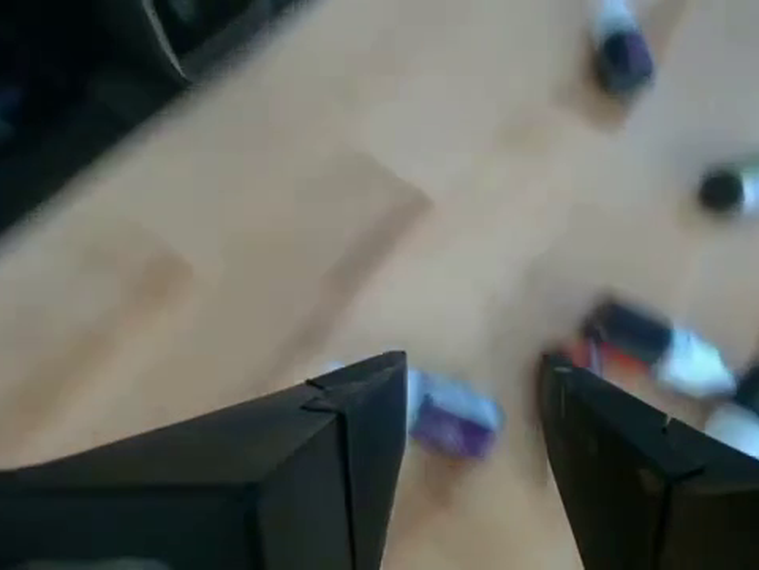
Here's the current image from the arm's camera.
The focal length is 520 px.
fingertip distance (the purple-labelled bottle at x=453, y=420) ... 0.04 m
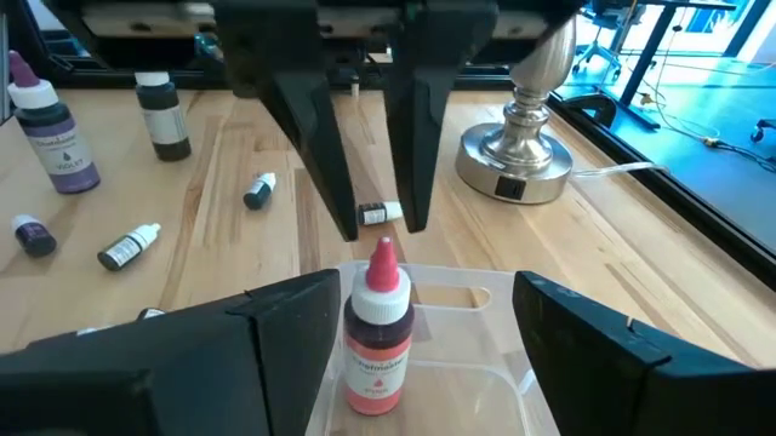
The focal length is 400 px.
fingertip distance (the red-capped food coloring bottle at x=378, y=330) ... 0.08 m
